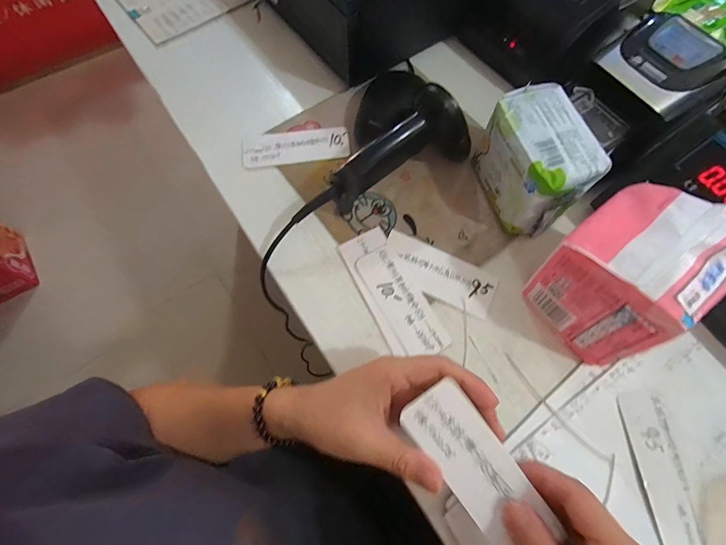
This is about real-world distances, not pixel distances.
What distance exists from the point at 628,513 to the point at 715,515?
0.063m

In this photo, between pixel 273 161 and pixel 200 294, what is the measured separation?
2.913 ft

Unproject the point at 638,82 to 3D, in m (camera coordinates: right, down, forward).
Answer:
(0.270, -0.186, 0.344)

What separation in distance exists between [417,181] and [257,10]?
11.45 inches

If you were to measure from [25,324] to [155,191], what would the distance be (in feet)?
1.803

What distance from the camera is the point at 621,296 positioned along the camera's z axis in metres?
0.243

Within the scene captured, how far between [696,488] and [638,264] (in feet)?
0.624

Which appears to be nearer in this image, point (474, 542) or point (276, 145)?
point (474, 542)

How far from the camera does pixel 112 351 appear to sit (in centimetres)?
111.7

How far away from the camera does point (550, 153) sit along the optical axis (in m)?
0.288

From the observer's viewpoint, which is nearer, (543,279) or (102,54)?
(543,279)

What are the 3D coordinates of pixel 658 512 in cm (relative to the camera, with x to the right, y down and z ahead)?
(21.6, 17.4, 27.5)

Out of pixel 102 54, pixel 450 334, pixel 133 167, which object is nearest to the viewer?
pixel 450 334

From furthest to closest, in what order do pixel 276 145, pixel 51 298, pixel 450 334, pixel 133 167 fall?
pixel 133 167 → pixel 51 298 → pixel 276 145 → pixel 450 334

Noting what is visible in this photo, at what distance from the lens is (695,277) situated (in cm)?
22.6

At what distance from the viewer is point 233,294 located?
1.141 m

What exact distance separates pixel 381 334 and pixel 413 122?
18.9cm

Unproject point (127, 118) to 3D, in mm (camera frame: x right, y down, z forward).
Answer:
(-1018, -671, 1615)

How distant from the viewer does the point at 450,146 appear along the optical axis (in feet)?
1.139

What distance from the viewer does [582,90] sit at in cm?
36.7

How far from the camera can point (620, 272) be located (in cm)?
23.4

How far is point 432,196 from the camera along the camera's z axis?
37.2 cm

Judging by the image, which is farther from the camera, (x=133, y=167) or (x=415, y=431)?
(x=133, y=167)
